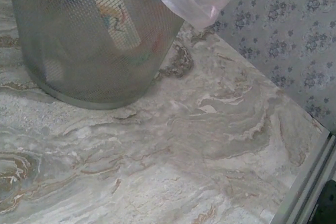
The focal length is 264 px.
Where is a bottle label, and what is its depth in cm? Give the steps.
Position in the image: (118, 20)
Edges: (106, 28), (129, 17)
Span in pixels = √((129 - 106)² + (28 - 17)²) = 25 px
Actual span ≈ 2.9 cm
Depth = focal length · actual span / span in pixels = 264 · 2.9 / 25 = 30.6 cm
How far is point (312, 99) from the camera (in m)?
0.661
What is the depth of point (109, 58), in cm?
32.8
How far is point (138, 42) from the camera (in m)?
0.315
